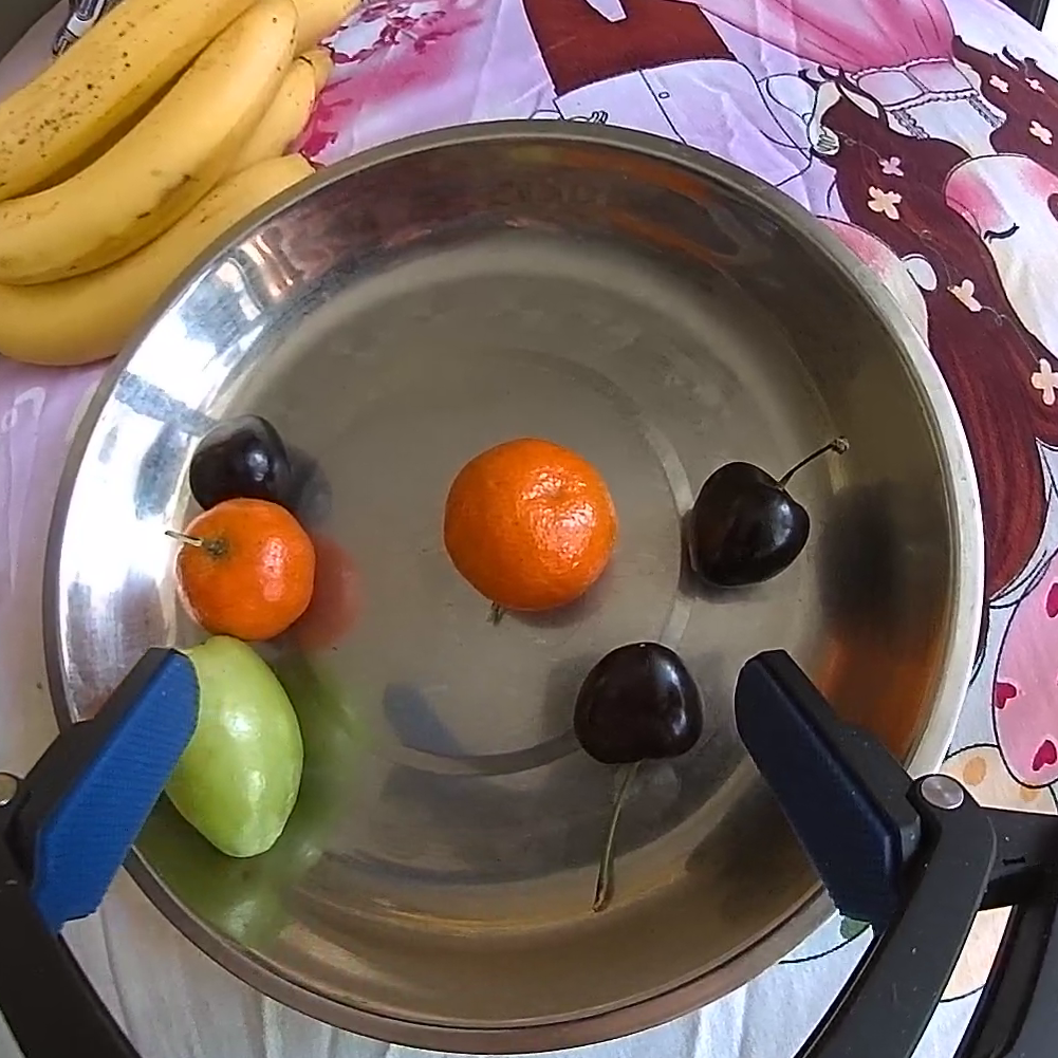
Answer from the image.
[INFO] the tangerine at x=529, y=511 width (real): 3.7 centimetres
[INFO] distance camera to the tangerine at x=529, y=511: 13.2 centimetres
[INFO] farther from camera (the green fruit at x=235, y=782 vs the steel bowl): the steel bowl
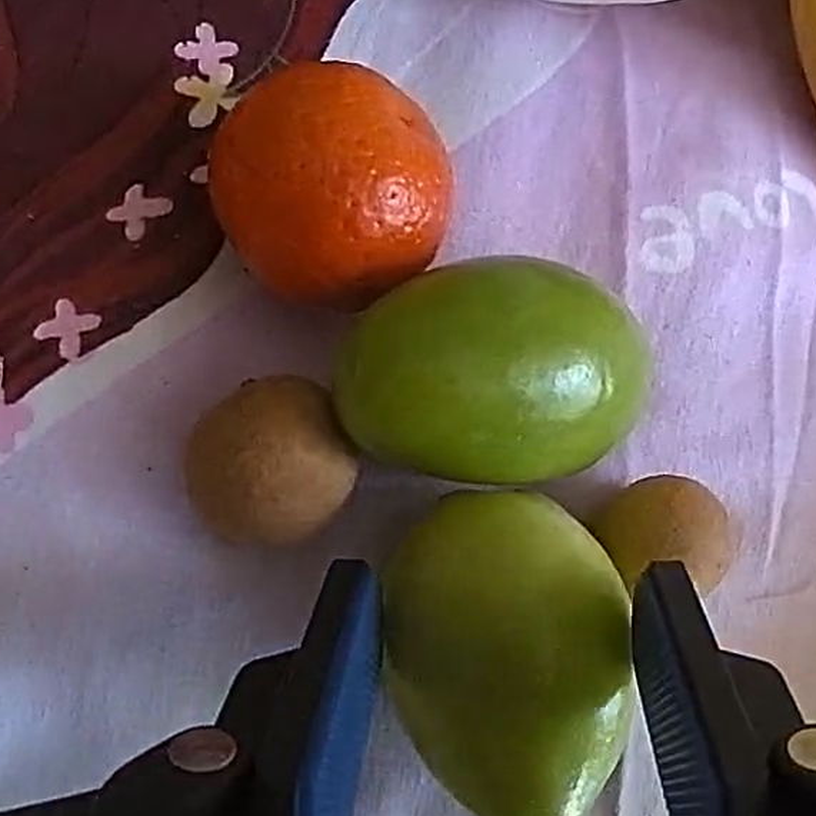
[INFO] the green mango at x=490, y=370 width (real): 3.3 centimetres
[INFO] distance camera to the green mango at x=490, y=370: 12.2 centimetres
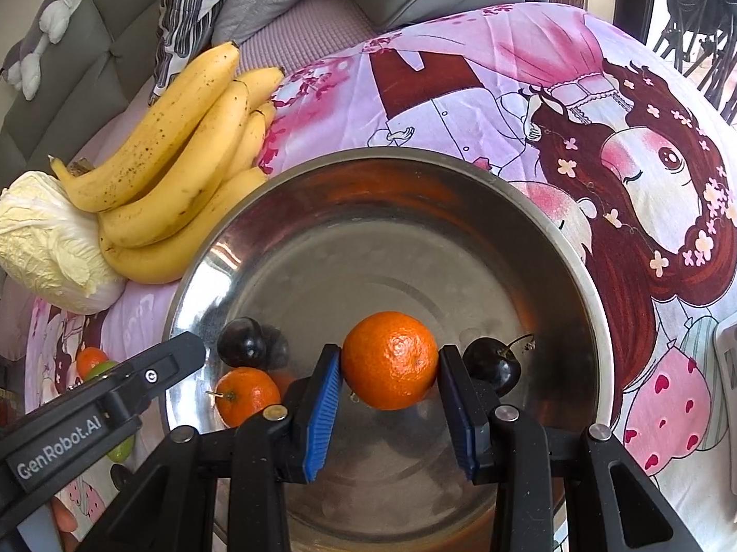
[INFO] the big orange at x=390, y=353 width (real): 3.5 centimetres
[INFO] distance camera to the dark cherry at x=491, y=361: 12.1 centimetres
